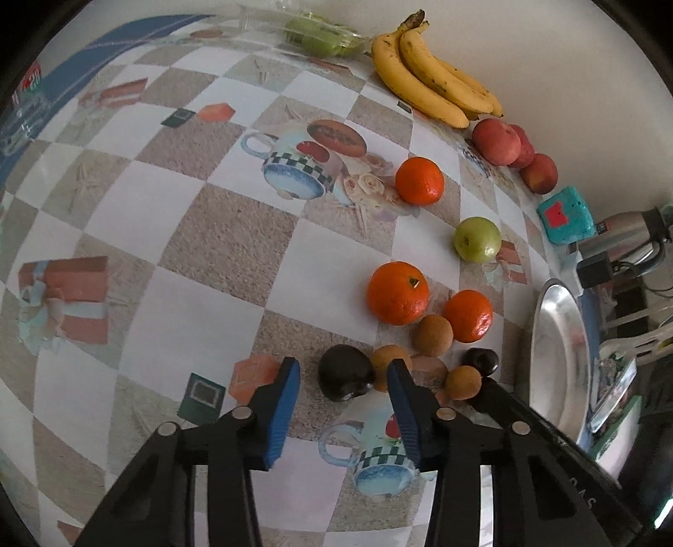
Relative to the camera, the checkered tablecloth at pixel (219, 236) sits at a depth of 13.3 cm.
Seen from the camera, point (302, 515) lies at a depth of 10.7 cm.
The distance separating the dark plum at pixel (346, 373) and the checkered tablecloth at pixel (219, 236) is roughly 10.2 cm.
